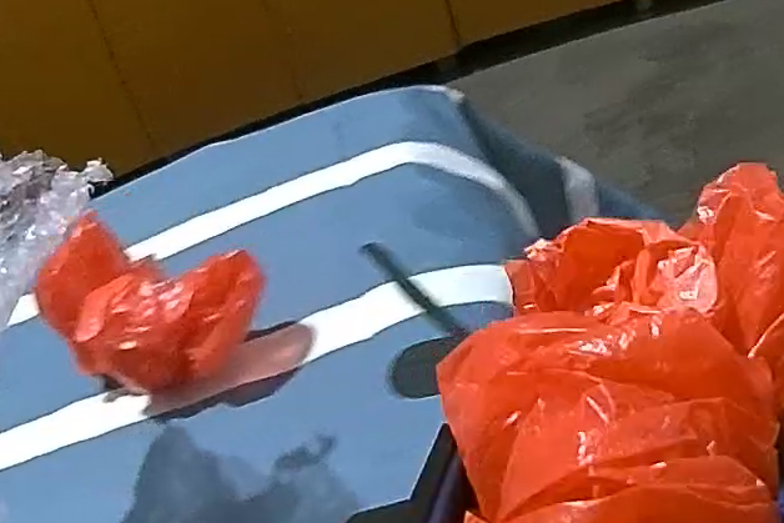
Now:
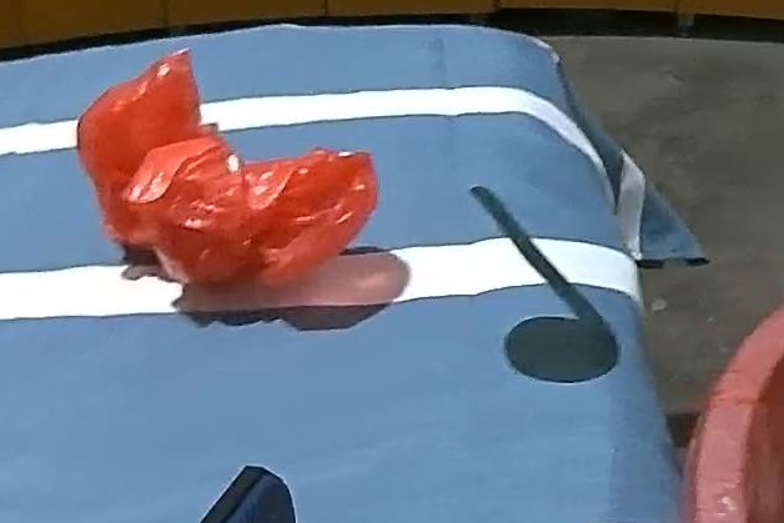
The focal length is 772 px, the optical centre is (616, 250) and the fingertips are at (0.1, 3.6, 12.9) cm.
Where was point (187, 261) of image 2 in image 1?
[137, 376]
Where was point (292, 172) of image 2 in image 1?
[195, 282]
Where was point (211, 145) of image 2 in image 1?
[129, 279]
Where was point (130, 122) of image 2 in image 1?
[67, 280]
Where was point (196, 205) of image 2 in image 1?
[126, 330]
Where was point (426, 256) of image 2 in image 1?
[328, 317]
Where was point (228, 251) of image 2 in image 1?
[162, 360]
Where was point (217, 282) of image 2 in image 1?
[164, 387]
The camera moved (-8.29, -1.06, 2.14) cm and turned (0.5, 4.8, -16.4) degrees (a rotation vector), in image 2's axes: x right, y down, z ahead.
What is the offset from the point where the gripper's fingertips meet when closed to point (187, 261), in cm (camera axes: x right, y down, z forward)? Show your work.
Match in image 1: (137, 376)
Lens distortion: too large to triangulate
Estimated depth ≈ 23.2 cm
Right of the camera ≈ -14.5 cm
Down from the camera ≈ 0.4 cm
Offset = (right, down, depth) − fingertips = (-14.5, 0.4, 23.2) − (0.1, 3.6, 12.9) = (-14.6, -3.2, 10.3) cm
Between the fingers? no
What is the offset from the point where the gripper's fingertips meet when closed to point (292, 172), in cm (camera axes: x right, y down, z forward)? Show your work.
Match in image 1: (195, 282)
Lens distortion: too large to triangulate
Estimated depth ≈ 24.2 cm
Right of the camera ≈ -10.9 cm
Down from the camera ≈ -2.6 cm
Offset = (right, down, depth) − fingertips = (-10.9, -2.6, 24.2) − (0.1, 3.6, 12.9) = (-11.0, -6.2, 11.3) cm
Between the fingers? no
